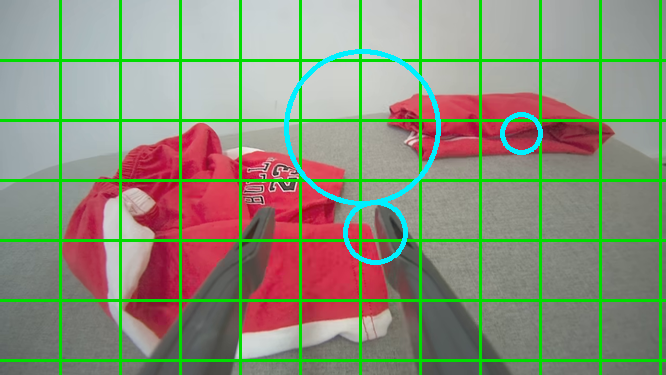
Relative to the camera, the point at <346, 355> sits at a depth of 15.0 cm.
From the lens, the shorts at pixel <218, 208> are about 21.2 cm away.
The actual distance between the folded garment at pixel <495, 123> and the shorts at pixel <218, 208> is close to 29.6 cm.
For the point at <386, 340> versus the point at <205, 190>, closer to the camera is the point at <386, 340>.
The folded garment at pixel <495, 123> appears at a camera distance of 27.6 cm.
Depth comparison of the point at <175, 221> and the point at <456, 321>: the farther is the point at <175, 221>.
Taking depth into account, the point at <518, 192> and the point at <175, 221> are 30.7 cm apart.
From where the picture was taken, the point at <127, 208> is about 19.8 cm away.
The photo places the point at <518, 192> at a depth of 22.4 cm.
